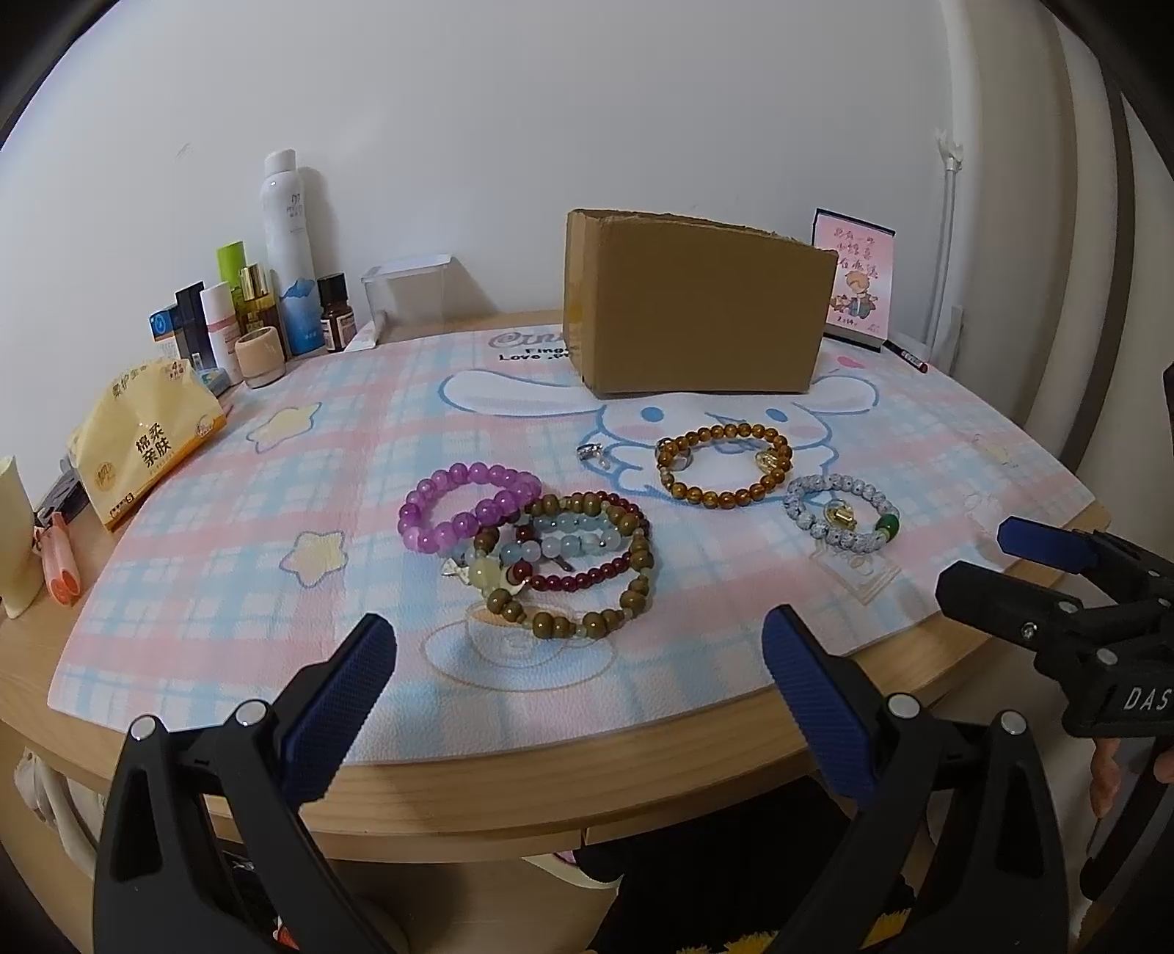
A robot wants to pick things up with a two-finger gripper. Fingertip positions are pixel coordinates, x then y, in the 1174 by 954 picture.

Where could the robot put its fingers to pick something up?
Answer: [[394, 563], [550, 478]]

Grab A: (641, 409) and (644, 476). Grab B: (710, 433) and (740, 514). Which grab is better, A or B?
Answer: B

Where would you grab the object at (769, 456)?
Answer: [[642, 472], [793, 467]]

